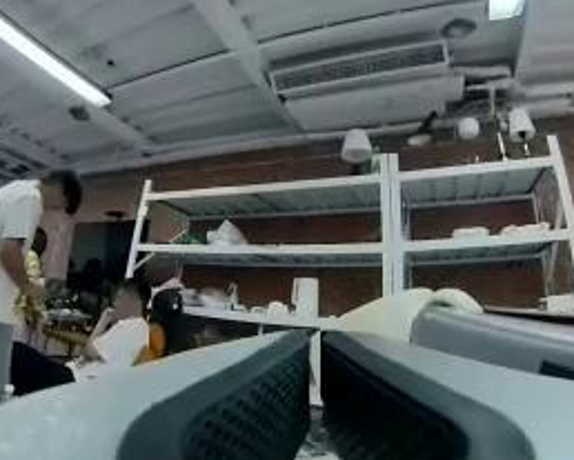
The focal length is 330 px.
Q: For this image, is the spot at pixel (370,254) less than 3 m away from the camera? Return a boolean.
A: true
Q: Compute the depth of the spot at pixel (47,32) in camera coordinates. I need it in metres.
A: about 2.30 m
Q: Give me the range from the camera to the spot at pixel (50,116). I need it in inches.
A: about 149 in
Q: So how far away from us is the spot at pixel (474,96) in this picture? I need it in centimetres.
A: about 238 cm
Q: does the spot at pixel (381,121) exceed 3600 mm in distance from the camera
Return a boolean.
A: false
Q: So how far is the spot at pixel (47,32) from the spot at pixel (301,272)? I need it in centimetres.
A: about 308 cm
